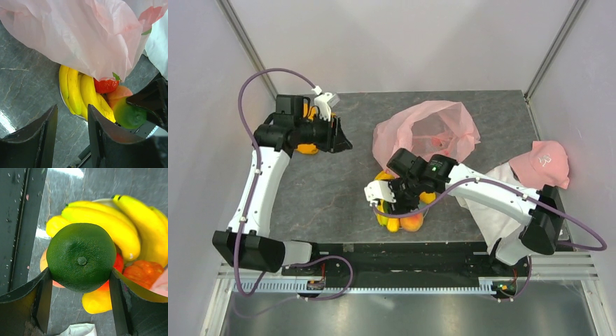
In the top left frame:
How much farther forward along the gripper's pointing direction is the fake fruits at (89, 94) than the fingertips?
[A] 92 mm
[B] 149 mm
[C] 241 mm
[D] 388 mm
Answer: B
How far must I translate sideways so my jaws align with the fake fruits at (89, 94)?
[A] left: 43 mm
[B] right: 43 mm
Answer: B
